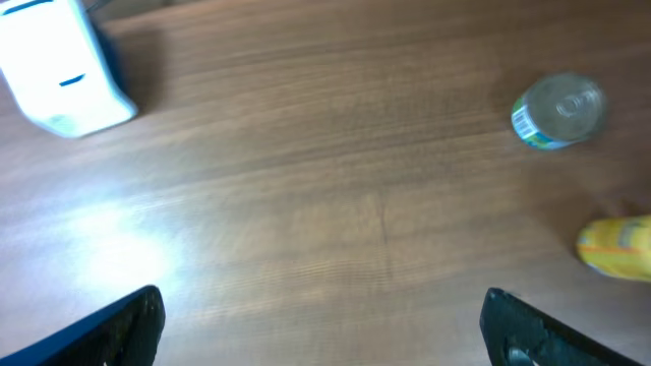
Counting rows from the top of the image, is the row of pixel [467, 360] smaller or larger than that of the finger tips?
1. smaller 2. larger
2. larger
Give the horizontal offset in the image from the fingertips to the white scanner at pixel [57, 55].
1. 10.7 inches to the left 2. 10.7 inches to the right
1. 10.7 inches to the left
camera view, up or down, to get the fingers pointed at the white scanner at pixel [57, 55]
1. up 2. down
1. up
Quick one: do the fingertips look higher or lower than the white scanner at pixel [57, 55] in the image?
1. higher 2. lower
2. lower
